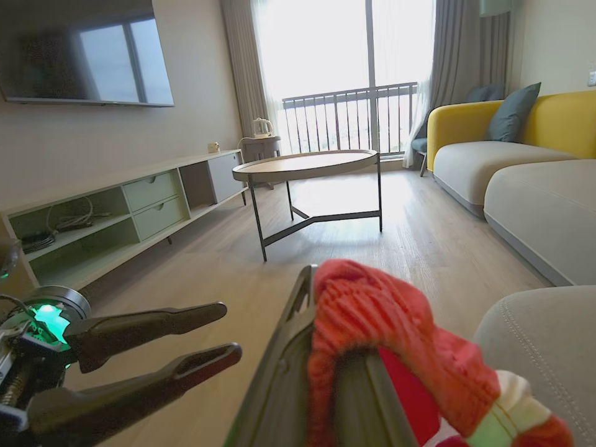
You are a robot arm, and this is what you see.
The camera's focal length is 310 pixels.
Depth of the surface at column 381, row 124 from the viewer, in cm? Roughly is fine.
~352 centimetres
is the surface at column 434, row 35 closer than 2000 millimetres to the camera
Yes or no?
no
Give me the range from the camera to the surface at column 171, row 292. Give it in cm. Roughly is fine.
~144 centimetres
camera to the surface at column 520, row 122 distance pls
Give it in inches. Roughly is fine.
~79 inches
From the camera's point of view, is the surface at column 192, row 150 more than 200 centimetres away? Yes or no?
yes
